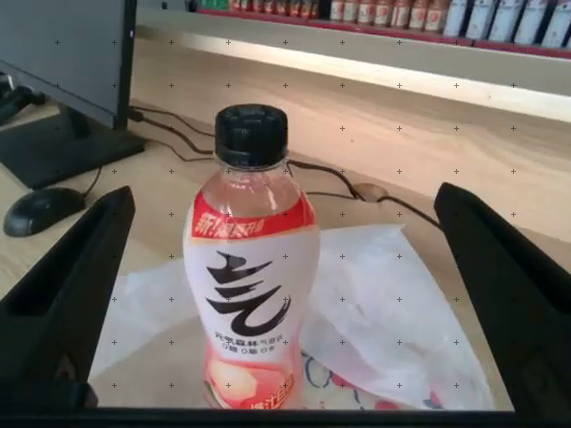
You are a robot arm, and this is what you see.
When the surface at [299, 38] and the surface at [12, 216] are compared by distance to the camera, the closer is the surface at [12, 216].
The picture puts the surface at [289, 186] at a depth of 14.9 cm.
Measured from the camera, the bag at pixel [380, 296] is 29.6 cm away.
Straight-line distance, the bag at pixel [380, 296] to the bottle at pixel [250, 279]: 17.6 cm.
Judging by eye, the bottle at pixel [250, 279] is 14.5 cm from the camera.
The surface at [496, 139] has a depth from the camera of 43.2 cm.
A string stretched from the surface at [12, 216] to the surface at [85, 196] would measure 8.5 cm.
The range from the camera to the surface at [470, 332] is 33.8 cm.
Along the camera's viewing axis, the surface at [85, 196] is 46.3 cm out.
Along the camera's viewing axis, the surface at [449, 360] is 25.7 cm out.
